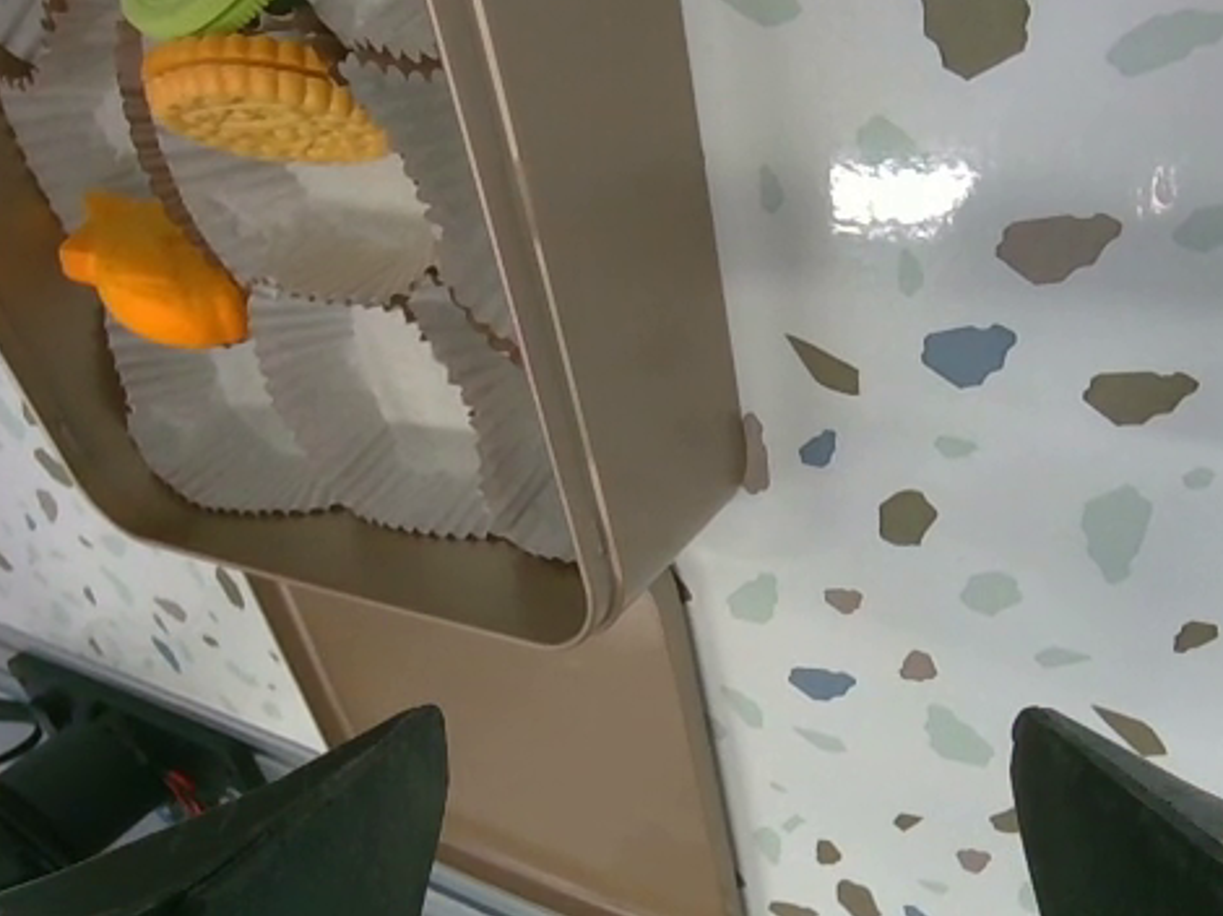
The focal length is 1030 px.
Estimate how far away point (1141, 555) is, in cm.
20.3
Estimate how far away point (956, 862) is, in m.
0.29
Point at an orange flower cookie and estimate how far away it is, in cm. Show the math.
Location: (256, 97)
Endpoints: (147, 89), (360, 105)
Span in the image = sqrt((360 - 147)**2 + (105 - 89)**2) = 214 px
Actual span ~ 4.0 cm
Distance from the camera = focal length * actual span / span in the image = 1030 * 4.0 / 214 = 19.3 cm
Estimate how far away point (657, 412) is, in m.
0.20
